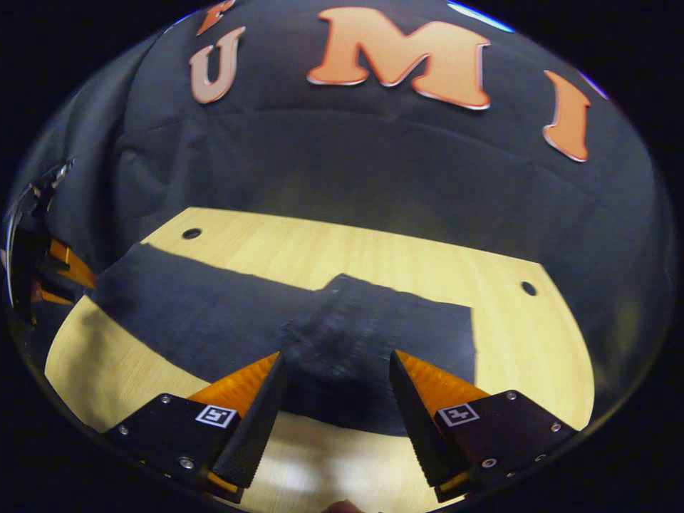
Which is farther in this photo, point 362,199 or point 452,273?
point 362,199

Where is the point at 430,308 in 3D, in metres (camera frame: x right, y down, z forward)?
(0.134, 0.088, 0.317)

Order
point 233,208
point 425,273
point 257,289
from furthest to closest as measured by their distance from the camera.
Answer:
point 233,208 → point 425,273 → point 257,289

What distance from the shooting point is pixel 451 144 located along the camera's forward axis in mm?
373

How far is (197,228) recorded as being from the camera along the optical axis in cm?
53.1

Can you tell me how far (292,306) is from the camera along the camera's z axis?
0.323 metres

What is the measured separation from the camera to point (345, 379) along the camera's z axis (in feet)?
0.714

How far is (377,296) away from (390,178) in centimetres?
29.7

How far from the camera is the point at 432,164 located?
0.417 meters

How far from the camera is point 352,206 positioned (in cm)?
53.9

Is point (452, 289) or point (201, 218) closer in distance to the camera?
point (452, 289)

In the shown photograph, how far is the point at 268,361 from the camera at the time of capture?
12.8cm

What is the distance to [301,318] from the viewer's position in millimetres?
283

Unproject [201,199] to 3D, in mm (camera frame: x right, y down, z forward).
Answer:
(-443, -211, 609)

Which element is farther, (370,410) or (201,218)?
(201,218)

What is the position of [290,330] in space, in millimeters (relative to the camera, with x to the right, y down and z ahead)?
(-63, 104, 262)

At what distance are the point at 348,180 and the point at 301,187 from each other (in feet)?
0.392

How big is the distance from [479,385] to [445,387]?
24.2 centimetres

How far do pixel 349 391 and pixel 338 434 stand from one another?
6.1 centimetres

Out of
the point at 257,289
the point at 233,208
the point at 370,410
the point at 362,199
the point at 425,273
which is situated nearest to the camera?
the point at 370,410

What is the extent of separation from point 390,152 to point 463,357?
436 millimetres

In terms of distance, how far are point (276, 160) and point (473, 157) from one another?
0.442 meters

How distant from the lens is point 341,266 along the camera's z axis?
446 mm
